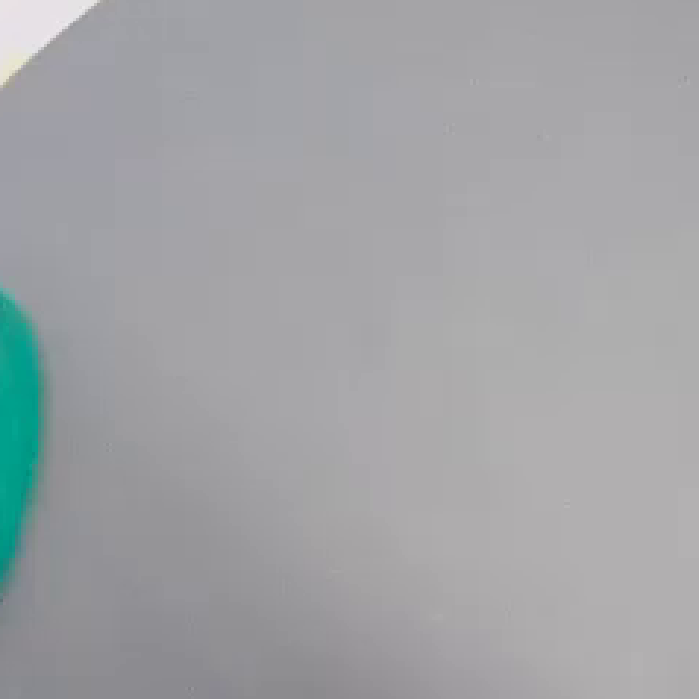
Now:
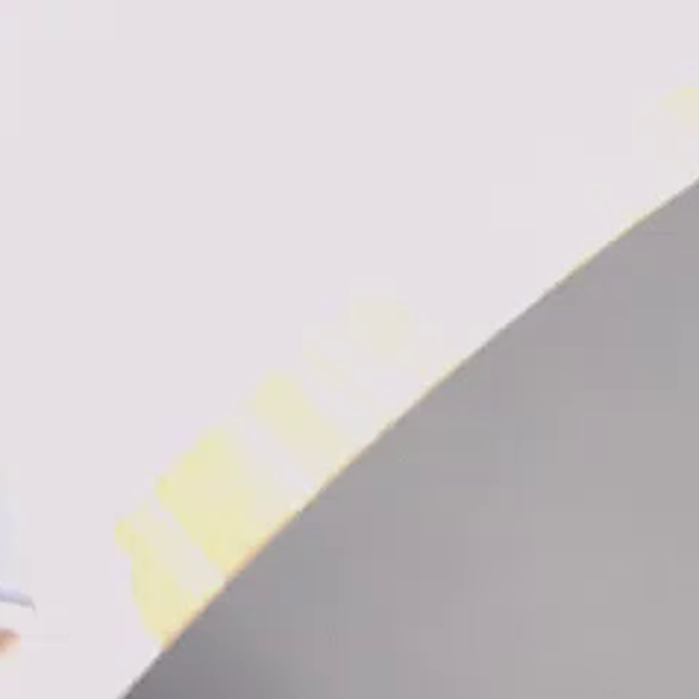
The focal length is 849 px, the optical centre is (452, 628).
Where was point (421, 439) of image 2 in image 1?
[5, 95]
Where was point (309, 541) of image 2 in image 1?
out of view
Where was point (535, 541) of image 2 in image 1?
[38, 106]
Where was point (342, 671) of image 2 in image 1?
out of view
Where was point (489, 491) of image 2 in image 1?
[25, 98]
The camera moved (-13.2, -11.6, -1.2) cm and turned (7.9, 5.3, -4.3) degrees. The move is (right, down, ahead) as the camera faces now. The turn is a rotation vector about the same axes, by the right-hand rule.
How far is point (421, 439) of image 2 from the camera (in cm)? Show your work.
Match in image 1: (5, 95)
Lens distortion: too large to triangulate
Estimated depth ≈ 16.2 cm
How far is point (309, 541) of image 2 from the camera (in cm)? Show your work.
Match in image 1: out of view, so can't triangulate
Estimated depth ≈ 16.0 cm
